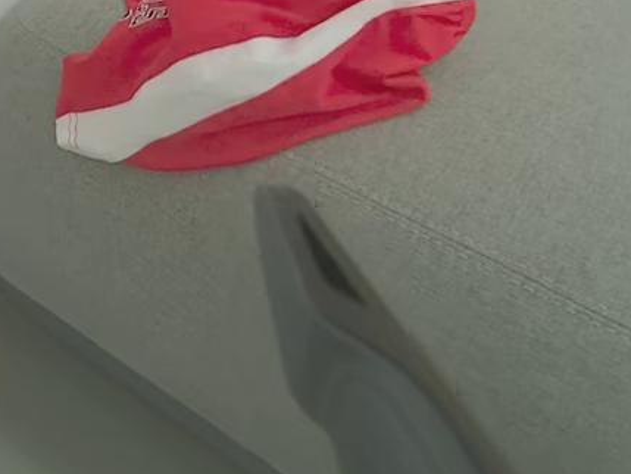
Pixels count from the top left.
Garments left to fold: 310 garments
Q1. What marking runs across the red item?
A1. A wide white stripe runs across it.

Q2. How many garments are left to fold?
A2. 310 garments

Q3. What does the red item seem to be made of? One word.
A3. Fabric

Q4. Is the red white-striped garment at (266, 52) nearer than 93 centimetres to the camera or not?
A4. yes

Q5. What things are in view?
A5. A red and white garment, a grey fabric surface with a stitched seam, and a dark grey gripper finger.

